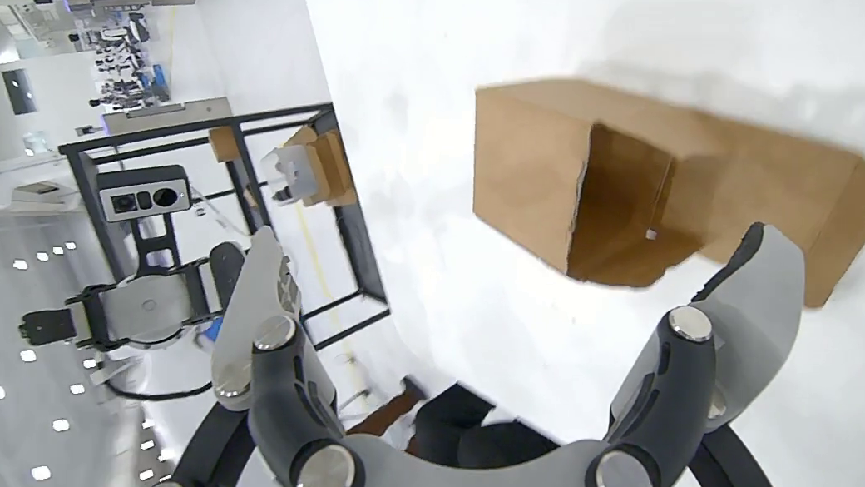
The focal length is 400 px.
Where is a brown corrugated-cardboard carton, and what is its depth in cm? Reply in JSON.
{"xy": [613, 185], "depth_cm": 25.6}
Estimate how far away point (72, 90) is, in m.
3.547
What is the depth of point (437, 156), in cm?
43.2
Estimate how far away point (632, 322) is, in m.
0.293
